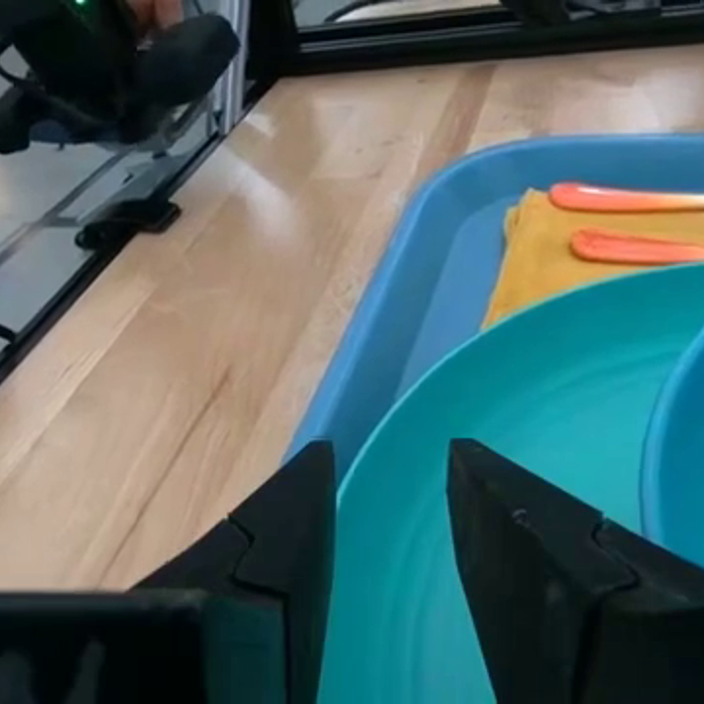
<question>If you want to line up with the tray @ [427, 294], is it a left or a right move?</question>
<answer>right</answer>
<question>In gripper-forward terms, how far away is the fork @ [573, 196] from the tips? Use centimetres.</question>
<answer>~20.8 centimetres</answer>
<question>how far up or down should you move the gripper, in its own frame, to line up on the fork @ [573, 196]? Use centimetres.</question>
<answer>up by 2.2 centimetres</answer>
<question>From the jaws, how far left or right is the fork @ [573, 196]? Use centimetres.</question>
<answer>right by 10.4 centimetres</answer>
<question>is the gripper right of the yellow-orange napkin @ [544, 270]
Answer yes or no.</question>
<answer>no</answer>
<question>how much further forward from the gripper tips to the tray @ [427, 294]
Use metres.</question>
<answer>~0.174 metres</answer>
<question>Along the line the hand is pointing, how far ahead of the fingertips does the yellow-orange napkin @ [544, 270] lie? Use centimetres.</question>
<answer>~16.7 centimetres</answer>
